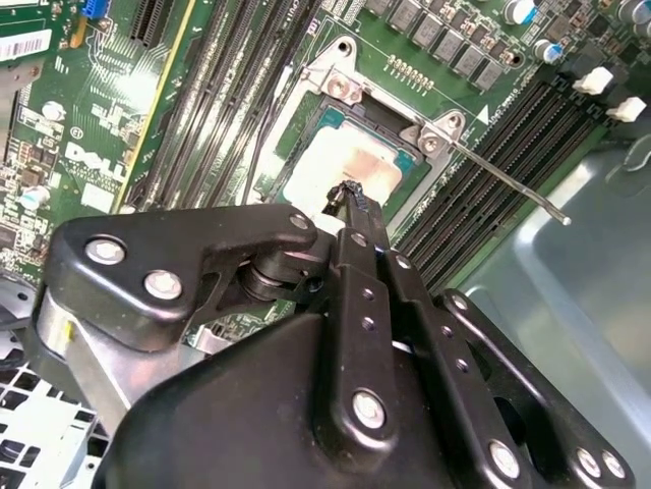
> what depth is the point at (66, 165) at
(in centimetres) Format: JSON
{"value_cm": 18.2}
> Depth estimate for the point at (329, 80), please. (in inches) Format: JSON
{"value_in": 6.3}
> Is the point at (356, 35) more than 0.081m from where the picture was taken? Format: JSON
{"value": true}
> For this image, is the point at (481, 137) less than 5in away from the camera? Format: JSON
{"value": false}
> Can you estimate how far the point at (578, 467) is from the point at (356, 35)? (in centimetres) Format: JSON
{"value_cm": 15.1}
